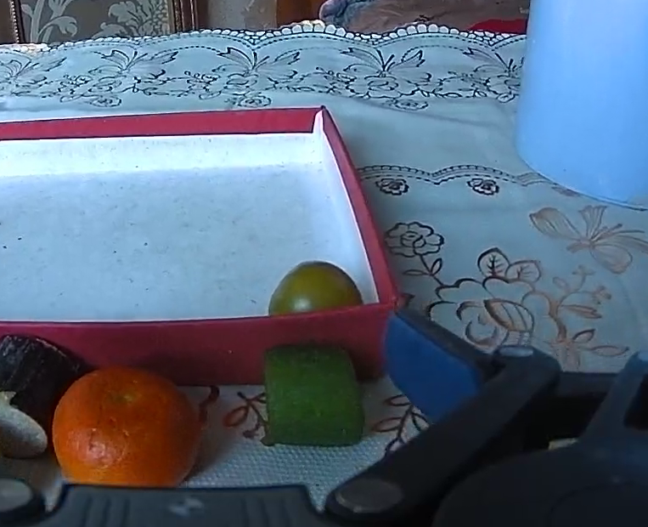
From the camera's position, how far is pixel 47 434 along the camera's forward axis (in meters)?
0.18

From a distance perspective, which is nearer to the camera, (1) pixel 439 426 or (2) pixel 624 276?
(1) pixel 439 426

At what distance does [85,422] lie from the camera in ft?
0.56

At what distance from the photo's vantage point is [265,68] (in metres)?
0.56

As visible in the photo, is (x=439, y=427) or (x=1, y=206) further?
(x=1, y=206)

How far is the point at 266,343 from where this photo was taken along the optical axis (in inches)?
8.25

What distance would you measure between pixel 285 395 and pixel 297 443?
1.9 centimetres

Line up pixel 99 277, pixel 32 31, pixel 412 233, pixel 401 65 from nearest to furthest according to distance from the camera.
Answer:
pixel 99 277, pixel 412 233, pixel 401 65, pixel 32 31

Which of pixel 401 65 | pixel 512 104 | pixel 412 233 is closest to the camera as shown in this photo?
pixel 412 233

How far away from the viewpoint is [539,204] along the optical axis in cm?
33.7

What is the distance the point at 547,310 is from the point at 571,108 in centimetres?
14.6

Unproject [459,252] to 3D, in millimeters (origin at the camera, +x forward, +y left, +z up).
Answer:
(302, -66, 4)

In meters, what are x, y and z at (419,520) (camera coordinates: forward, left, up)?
(0.064, -0.011, -0.028)

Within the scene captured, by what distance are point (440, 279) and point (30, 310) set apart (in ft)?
0.59

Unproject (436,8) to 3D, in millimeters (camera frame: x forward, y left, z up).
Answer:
(1105, -226, 460)

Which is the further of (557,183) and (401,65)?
(401,65)

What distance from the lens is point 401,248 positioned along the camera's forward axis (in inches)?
12.00

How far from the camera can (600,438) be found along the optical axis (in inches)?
2.81

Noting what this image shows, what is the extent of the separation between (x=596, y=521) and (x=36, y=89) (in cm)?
57.1

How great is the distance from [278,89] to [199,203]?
19.8 cm

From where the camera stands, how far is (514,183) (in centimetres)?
35.9

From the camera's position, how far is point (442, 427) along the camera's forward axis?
7.7 cm

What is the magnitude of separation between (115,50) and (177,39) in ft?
0.22
